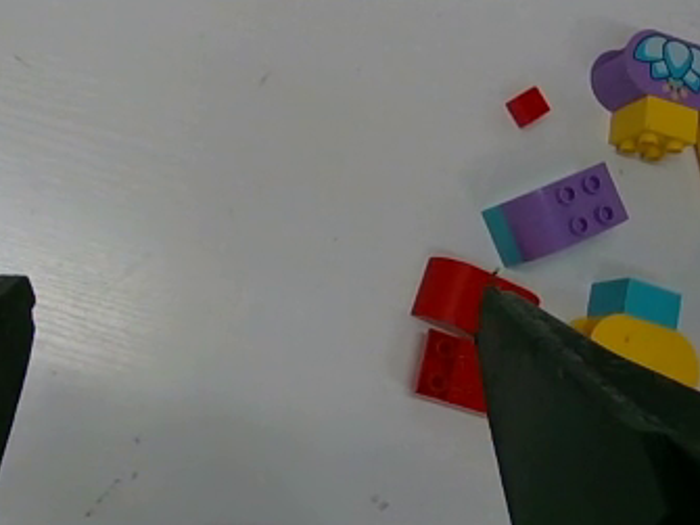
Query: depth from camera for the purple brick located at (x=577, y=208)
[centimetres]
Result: 39.7 cm
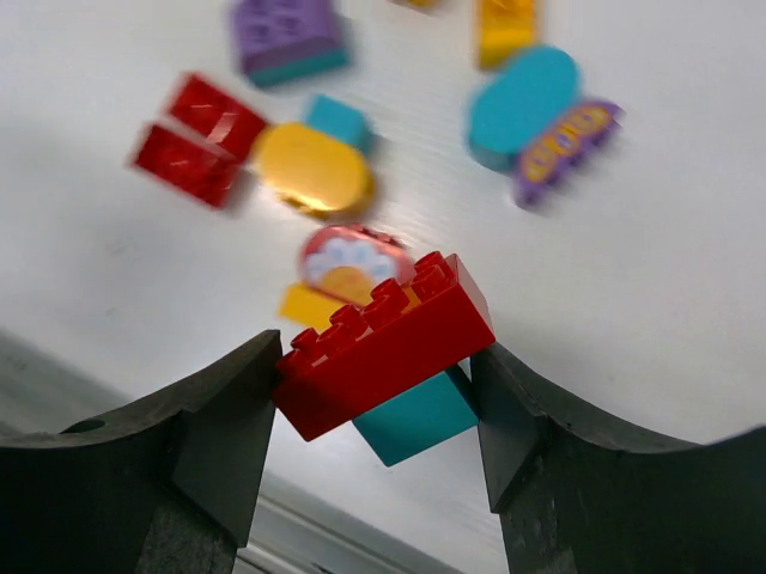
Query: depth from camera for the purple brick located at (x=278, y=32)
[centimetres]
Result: 24.8 cm
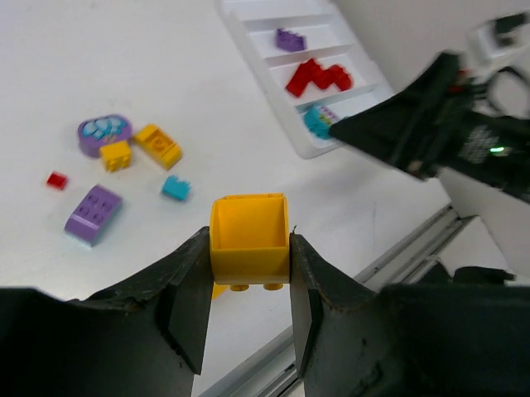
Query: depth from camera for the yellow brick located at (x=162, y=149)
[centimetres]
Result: 43.5 cm
